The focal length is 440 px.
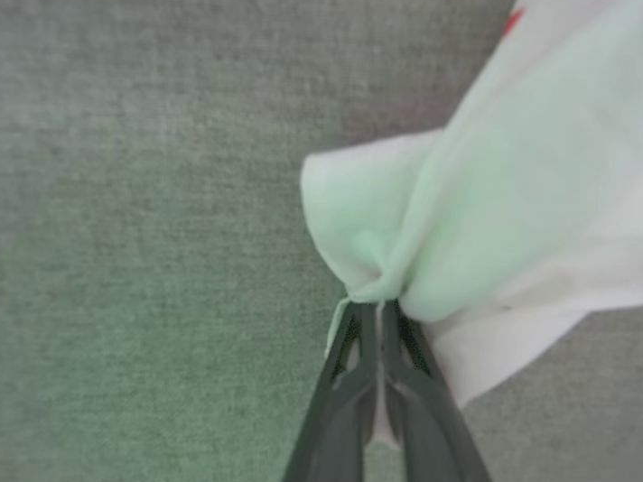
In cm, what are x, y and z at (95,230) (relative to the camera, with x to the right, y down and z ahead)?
(-4.6, -0.2, 9.9)

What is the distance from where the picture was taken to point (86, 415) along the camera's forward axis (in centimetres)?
11.4

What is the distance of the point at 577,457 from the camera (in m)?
0.123

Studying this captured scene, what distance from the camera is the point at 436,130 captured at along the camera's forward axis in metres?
0.089

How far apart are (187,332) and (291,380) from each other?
0.026m

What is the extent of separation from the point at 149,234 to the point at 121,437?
0.178 feet

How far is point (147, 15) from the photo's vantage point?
8.6cm

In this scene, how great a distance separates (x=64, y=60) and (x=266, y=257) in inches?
2.08

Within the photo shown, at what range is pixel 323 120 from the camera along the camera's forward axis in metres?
0.089

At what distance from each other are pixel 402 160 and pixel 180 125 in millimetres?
44

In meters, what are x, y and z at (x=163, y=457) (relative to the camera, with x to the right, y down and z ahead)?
(-0.040, 0.055, 0.118)

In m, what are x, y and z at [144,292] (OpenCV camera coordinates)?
(-0.038, 0.011, 0.103)

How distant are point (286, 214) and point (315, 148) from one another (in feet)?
0.050

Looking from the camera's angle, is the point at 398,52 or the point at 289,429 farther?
the point at 289,429

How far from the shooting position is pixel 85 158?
0.094 meters

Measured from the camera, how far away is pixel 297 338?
10.5cm

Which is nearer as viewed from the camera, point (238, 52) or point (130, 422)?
point (238, 52)

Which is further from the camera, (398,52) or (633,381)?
(633,381)

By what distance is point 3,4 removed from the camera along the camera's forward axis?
0.286 feet

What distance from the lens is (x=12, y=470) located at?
0.121 metres

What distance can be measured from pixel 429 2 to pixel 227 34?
3.8 centimetres
